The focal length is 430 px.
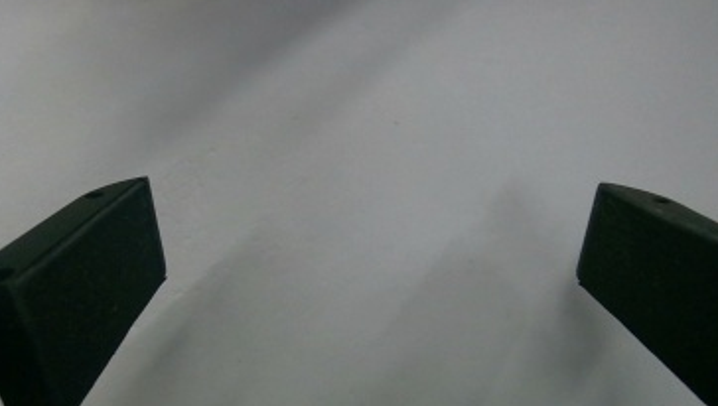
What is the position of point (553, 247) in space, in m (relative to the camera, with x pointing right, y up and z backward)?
(0.052, -0.012, -0.116)

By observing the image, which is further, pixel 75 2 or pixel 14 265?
pixel 75 2

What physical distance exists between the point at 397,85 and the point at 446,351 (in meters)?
0.08

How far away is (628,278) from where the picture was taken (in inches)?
3.13

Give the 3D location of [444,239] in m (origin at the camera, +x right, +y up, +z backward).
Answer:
(0.023, -0.010, -0.117)

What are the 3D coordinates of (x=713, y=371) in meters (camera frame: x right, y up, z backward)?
(0.053, -0.026, -0.066)

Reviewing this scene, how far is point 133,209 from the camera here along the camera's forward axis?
6.9 cm

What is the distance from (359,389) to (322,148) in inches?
2.67

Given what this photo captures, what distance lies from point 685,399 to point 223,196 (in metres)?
0.13

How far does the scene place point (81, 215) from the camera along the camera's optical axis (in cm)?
6.0

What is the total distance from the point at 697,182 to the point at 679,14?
0.07m

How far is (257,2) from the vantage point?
0.15m

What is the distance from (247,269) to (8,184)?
80mm

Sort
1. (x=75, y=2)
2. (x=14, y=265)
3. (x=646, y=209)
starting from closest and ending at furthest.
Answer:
(x=14, y=265)
(x=646, y=209)
(x=75, y=2)

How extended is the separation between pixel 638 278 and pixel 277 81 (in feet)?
0.37

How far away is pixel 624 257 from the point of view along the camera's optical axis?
79 mm

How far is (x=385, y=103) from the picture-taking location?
0.14 meters

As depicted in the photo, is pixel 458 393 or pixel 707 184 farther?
pixel 707 184

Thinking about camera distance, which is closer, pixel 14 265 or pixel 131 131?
pixel 14 265

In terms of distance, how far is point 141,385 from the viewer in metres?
0.10

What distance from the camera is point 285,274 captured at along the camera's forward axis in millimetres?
113

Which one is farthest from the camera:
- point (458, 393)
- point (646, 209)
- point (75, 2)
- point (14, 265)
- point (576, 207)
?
point (75, 2)

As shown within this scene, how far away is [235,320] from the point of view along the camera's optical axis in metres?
0.11
